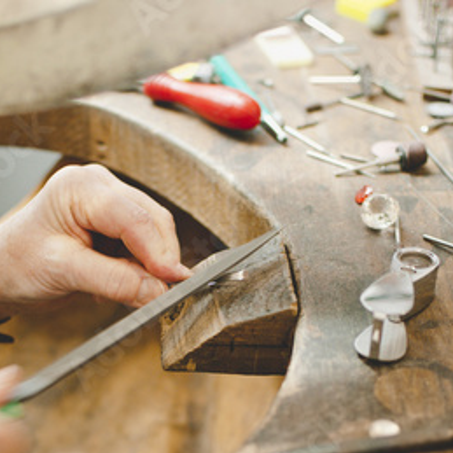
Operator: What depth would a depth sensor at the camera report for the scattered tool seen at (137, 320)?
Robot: About 61.0 centimeters.
